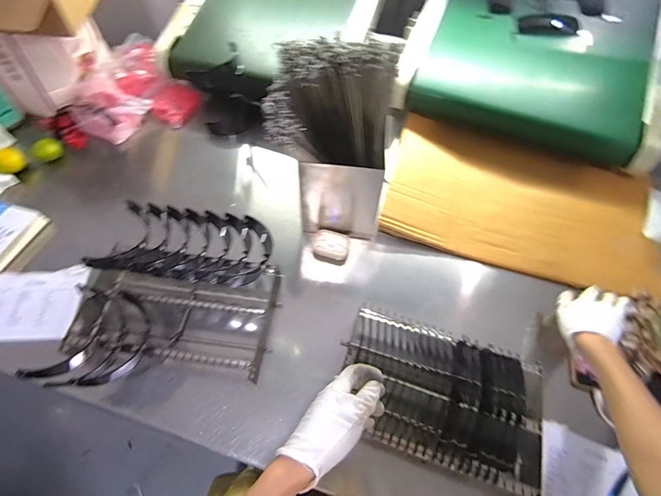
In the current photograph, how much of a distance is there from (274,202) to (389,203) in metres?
0.33

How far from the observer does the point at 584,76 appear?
80.8cm

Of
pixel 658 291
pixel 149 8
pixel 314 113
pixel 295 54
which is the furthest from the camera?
pixel 149 8

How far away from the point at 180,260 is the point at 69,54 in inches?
24.71

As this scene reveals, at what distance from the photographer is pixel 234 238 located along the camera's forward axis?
2.119ft

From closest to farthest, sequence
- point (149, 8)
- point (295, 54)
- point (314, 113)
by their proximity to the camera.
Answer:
point (295, 54) < point (314, 113) < point (149, 8)

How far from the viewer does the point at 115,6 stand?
1.15 metres

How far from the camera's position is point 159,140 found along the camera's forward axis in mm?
1057

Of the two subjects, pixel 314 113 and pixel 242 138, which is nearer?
pixel 314 113

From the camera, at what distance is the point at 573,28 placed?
0.91 meters

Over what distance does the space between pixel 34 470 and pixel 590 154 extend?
186.9 cm

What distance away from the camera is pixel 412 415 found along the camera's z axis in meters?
0.66

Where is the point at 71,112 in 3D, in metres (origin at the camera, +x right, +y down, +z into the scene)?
(-0.640, -0.333, 0.881)

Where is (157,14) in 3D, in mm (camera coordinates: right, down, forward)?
(-564, -763, 1167)

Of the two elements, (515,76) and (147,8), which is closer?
(515,76)

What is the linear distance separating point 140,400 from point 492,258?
0.71m

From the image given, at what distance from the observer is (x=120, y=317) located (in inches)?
23.87

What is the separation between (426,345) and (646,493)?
11.38 inches

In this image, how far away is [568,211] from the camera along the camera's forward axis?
30.89 inches

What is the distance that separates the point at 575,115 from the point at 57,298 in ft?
3.82

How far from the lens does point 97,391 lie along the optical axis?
22.75 inches

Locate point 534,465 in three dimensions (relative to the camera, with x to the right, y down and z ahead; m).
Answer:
(0.294, 0.314, 0.514)

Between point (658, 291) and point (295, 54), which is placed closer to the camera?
point (295, 54)
